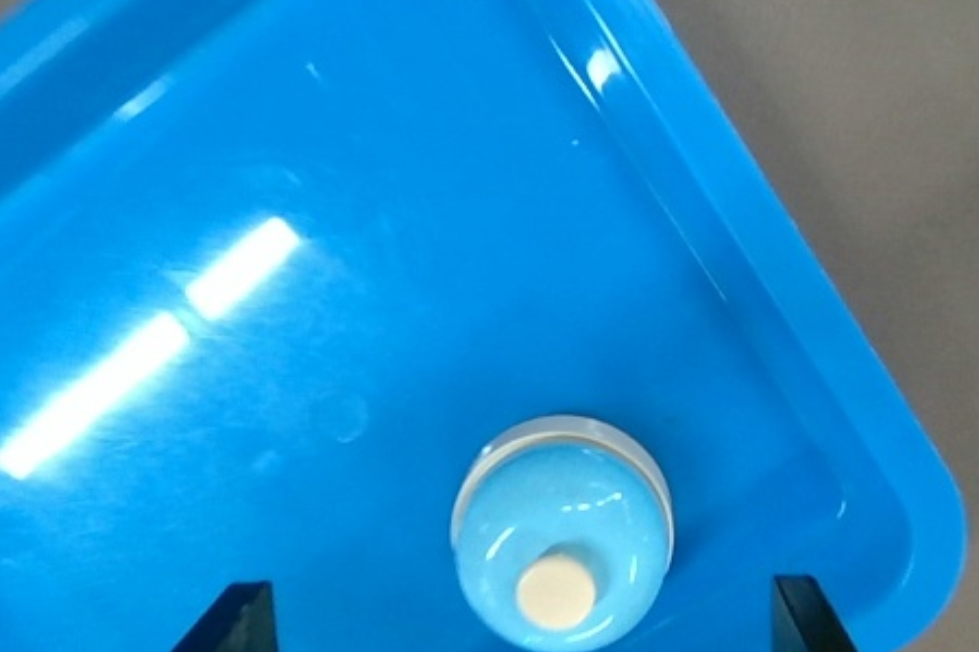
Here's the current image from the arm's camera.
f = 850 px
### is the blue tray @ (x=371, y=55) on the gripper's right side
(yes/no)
no

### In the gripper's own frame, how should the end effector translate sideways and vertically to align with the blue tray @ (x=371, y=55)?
left by 4.6 cm, up by 11.5 cm

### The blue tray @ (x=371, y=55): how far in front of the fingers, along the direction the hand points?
8.4 cm

